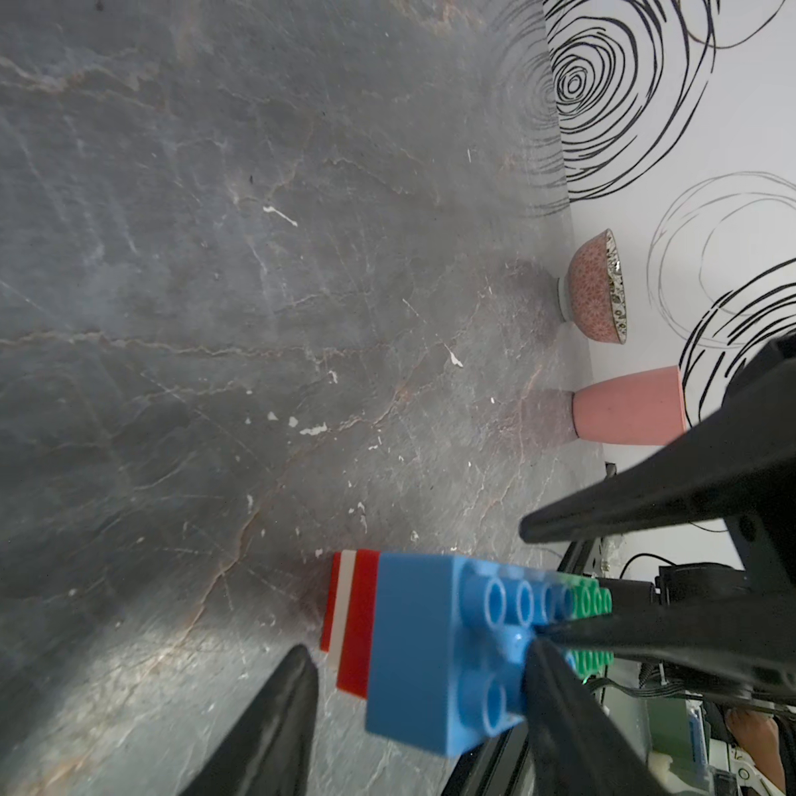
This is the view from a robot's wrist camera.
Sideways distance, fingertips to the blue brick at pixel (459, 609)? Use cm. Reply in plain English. Approximately 0.8 cm right.
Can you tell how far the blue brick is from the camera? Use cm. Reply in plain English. Its depth is about 8.6 cm.
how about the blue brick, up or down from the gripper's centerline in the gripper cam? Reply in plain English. Shift up.
